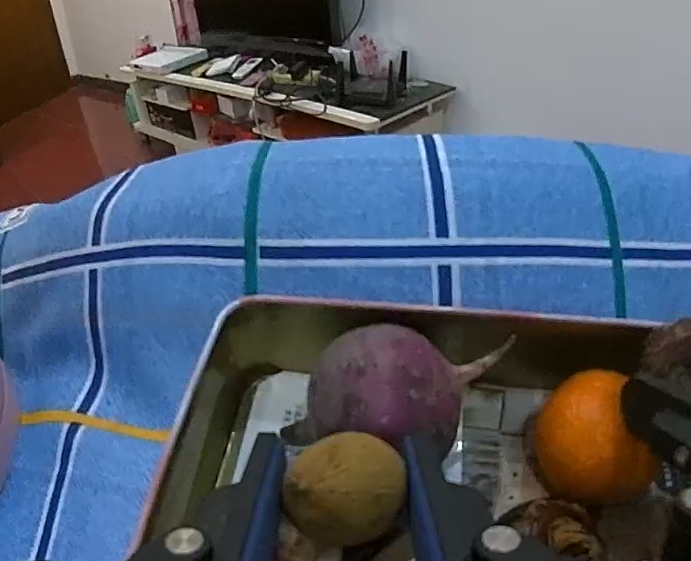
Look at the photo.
**Tell me how far it is between the spot at pixel x=281, y=189 and the spot at pixel x=515, y=164. I need it in inches. Round it.**
4 inches.

**Is there a purple turnip in this image?**
Yes.

**Give a pixel on the blue checked towel, and its distance along the optical axis in inches.**
x=518, y=225, 8 inches

